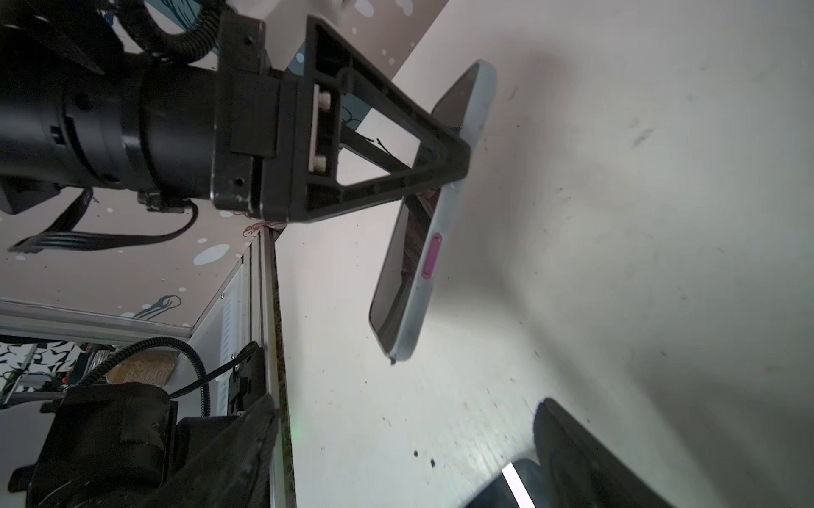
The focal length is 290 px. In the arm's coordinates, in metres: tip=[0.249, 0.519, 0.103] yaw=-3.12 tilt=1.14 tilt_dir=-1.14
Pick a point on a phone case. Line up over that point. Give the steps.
Phone case: pixel (433, 246)
Spot straight below the gripper: (509, 415)
Gap right in the picture ≈ 0.005 m (as if seen from straight overhead; perspective puts the point's pixel left of the landing spot)
Gap up in the picture ≈ 0.065 m
Picture right, in the arm's axes = (cos(yaw), sin(yaw)) = (cos(-3.12), sin(-3.12)) = (-1.000, -0.022)
Picture up, in the arm's axes = (-sin(yaw), cos(yaw)) = (0.022, -1.000)
Move = gap right × picture right + gap up × picture up = 0.005 × (-1.000, -0.022) + 0.065 × (0.022, -1.000) = (-0.004, -0.065) m
New position = tip + move = (0.249, 0.519) + (-0.004, -0.065) = (0.245, 0.454) m
Length of the move = √((-0.004)² + (-0.065)²) = 0.065 m
Lined up before the move (within 0.02 m)? 0.065 ≥ 0.02, so no
